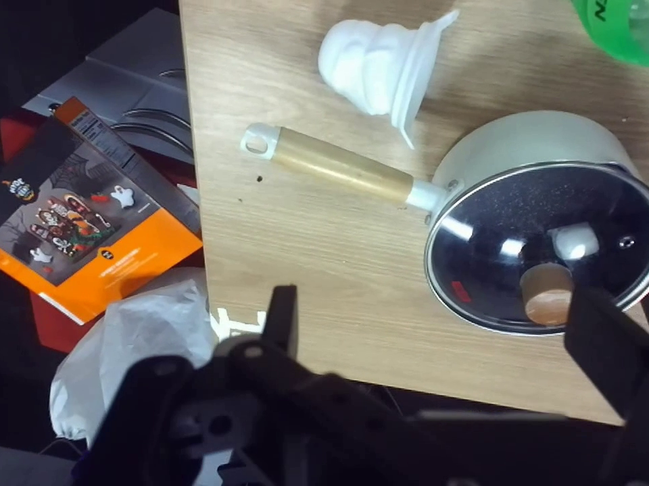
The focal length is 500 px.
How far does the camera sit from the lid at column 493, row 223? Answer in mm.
approximately 344 millimetres
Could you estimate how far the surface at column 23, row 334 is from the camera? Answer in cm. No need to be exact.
approximately 203 centimetres
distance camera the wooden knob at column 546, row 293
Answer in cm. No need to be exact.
approximately 32 centimetres
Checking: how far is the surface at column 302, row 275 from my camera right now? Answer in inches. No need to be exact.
approximately 21 inches
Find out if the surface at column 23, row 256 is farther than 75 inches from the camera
no
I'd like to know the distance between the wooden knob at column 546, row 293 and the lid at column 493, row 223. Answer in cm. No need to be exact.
approximately 6 centimetres
